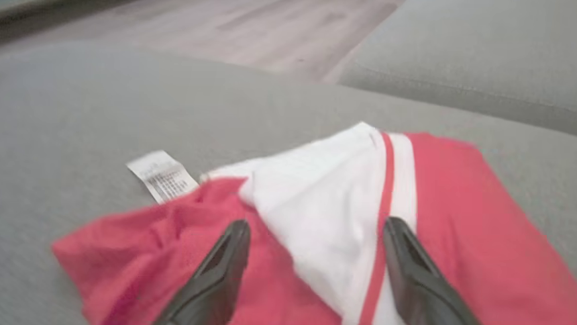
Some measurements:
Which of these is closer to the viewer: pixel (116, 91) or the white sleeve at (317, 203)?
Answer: The white sleeve at (317, 203) is nearer the lens.
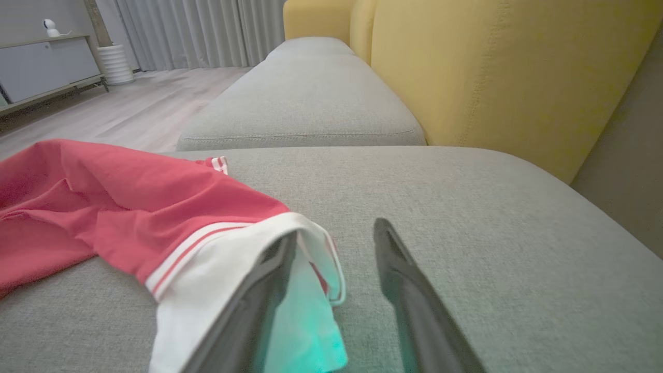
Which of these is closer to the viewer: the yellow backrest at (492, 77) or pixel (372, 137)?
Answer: The yellow backrest at (492, 77) is nearer the lens.
